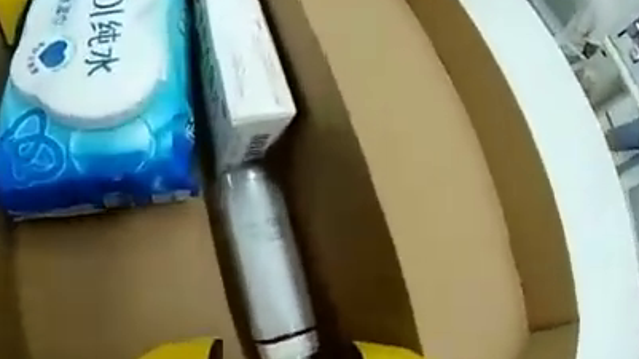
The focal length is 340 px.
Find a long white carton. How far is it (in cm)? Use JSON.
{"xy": [241, 78], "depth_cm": 12.9}
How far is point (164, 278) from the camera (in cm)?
15.4
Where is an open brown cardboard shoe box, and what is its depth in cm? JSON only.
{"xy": [440, 139], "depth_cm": 15.2}
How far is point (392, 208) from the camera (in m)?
0.102
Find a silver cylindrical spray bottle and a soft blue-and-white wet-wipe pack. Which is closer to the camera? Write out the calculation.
Silver cylindrical spray bottle: at (262, 276), depth ≈ 14.0 cm
Soft blue-and-white wet-wipe pack: at (93, 88), depth ≈ 11.3 cm
Depths: 11.3 < 14.0
Closer to the camera: soft blue-and-white wet-wipe pack
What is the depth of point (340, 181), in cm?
11.5
